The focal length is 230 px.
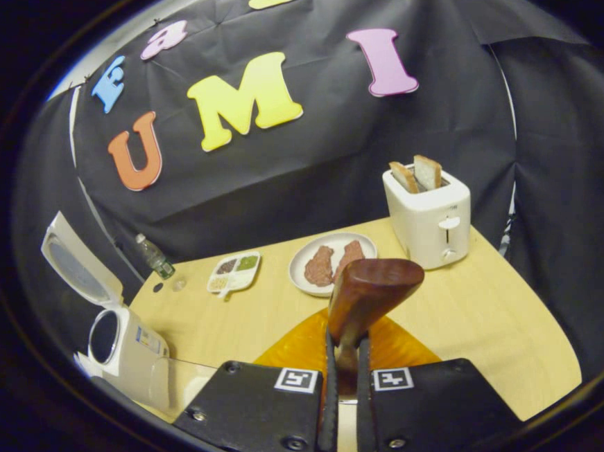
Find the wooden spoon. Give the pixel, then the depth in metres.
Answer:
[369,295], 0.070 metres

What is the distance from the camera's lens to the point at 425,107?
0.539 meters

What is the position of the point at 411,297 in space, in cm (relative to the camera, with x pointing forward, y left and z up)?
(33.7, -18.4, -14.5)

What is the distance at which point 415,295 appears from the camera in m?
0.340

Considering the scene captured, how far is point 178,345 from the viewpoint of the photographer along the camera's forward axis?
414mm

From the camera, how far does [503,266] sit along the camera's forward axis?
0.282m

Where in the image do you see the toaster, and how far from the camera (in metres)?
[430, 219], 0.311 metres

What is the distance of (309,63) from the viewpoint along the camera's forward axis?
533 mm

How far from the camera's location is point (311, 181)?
2.324 feet

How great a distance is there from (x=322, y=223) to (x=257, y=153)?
13.74 inches

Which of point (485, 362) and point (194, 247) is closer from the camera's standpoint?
point (485, 362)

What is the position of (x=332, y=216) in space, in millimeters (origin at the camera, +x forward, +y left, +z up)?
(760, -103, 37)

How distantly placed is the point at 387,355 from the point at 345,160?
2.183 feet

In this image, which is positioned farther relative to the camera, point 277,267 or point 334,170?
point 334,170

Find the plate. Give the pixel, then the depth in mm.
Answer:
(332, 262), 504 mm

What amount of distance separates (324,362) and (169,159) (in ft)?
2.852

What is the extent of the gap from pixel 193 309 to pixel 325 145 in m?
0.667

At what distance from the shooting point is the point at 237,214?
78.0 centimetres

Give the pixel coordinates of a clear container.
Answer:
(183, 387)

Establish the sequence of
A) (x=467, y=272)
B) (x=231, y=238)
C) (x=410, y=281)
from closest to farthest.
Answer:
(x=410, y=281), (x=467, y=272), (x=231, y=238)

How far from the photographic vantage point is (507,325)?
0.191 meters
